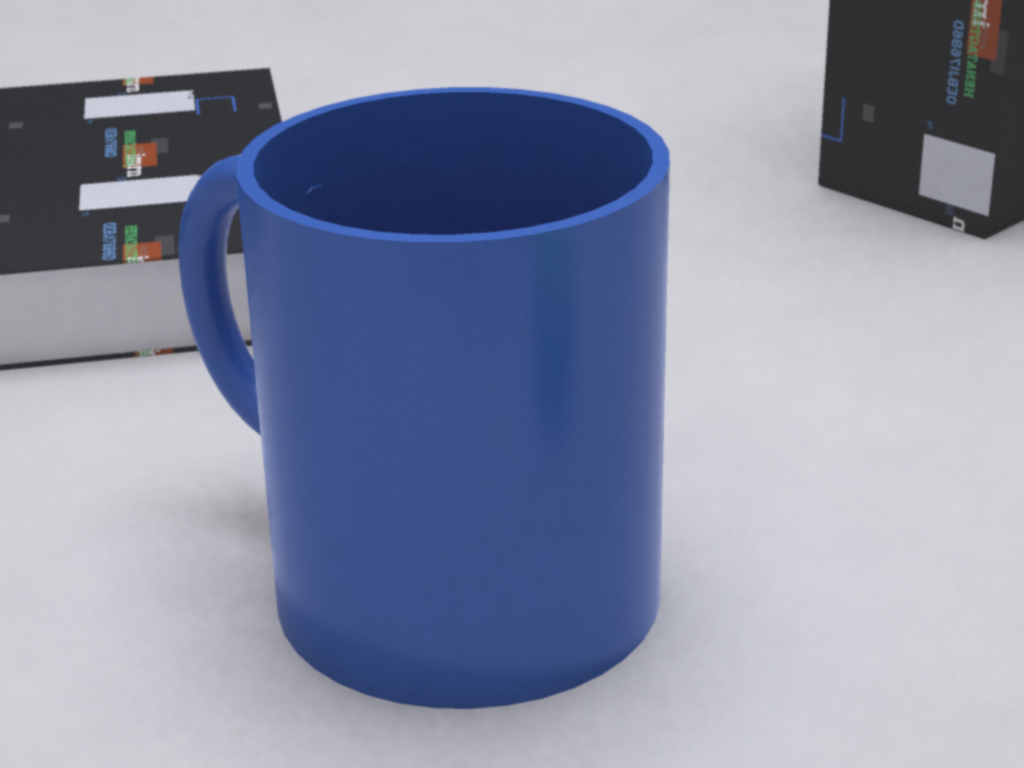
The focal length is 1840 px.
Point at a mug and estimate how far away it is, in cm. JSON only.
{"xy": [449, 382], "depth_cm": 30.7}
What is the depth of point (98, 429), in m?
0.436
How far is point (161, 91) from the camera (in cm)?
57.1
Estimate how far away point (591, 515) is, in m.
0.329
